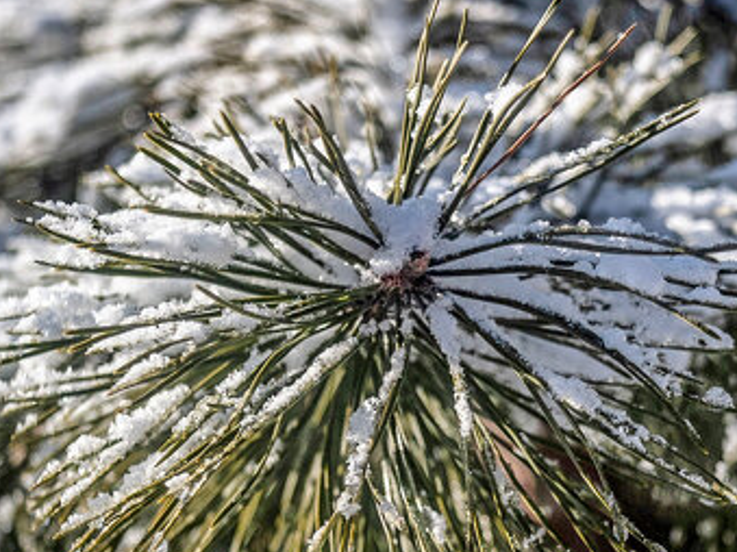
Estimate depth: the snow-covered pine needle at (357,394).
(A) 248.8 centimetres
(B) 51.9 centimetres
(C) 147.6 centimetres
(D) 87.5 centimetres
B
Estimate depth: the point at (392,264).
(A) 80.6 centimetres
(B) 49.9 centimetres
B
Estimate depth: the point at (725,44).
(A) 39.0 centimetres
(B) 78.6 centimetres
B
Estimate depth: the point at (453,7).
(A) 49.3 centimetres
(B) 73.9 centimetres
B
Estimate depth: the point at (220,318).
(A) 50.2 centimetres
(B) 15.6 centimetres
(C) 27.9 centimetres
A
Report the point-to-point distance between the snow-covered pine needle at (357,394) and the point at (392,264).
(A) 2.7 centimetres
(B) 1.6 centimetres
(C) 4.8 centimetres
C
